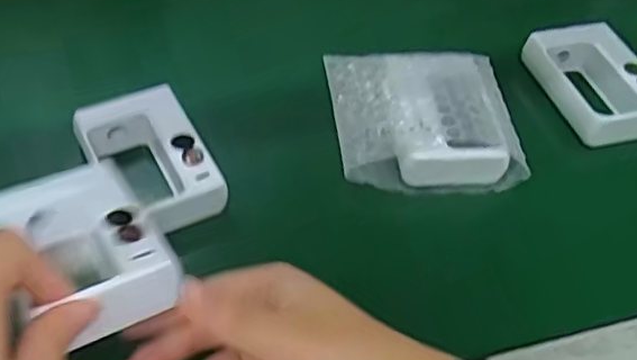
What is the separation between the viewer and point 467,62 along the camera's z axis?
18.48 inches

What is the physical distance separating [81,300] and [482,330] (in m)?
0.679

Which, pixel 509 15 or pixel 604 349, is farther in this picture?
pixel 509 15

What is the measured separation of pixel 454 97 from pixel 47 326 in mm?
278

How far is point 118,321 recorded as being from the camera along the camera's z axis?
27.0 cm

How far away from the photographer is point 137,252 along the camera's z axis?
0.284m

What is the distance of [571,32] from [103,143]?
34.5cm

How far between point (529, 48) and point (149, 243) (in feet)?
1.084

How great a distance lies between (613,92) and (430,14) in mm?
276

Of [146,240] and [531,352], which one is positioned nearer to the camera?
[146,240]

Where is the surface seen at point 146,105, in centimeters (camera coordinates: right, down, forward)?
(-10.8, -4.7, 42.5)

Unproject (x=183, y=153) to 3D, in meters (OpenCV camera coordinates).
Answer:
(-0.079, -0.016, 0.400)

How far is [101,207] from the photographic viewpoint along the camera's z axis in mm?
329

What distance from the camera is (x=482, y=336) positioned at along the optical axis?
86.1cm

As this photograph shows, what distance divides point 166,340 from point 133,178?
0.162 meters

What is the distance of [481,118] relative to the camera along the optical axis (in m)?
0.422

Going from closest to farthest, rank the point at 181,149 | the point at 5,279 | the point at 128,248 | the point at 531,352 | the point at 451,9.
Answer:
the point at 5,279 → the point at 128,248 → the point at 531,352 → the point at 181,149 → the point at 451,9

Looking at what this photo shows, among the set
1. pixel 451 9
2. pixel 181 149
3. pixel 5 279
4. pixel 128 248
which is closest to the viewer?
pixel 5 279

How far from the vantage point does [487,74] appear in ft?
1.544

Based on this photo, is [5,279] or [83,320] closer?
[5,279]

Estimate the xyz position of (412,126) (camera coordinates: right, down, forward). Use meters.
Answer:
(0.057, -0.033, 0.421)

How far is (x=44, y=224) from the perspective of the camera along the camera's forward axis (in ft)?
1.058

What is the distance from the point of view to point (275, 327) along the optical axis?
0.872 ft
